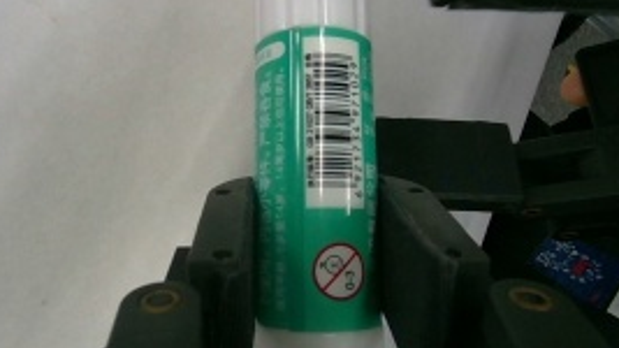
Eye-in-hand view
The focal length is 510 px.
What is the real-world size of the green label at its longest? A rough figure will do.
5 centimeters.

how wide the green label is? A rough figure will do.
2 centimeters.

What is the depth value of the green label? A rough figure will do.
8 centimeters.

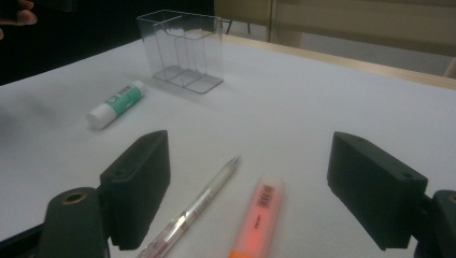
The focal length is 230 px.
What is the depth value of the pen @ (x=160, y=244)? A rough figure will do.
19 centimeters.

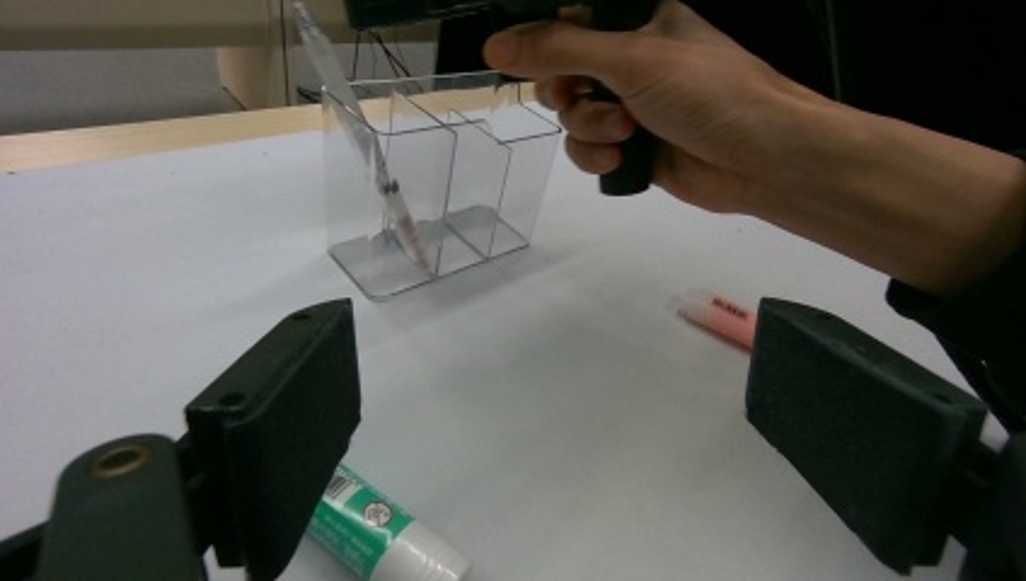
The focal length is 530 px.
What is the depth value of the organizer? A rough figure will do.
27 centimeters.

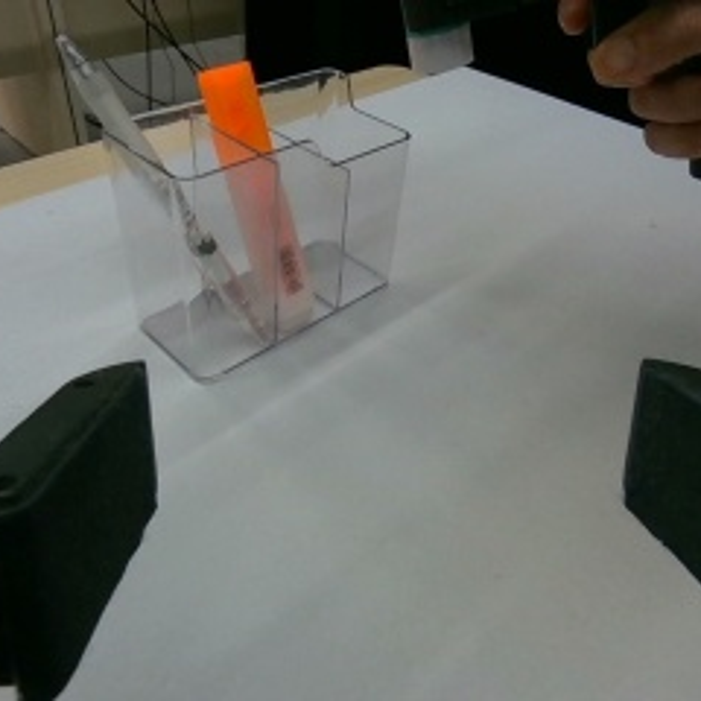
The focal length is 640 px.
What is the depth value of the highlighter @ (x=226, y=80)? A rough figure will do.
27 centimeters.

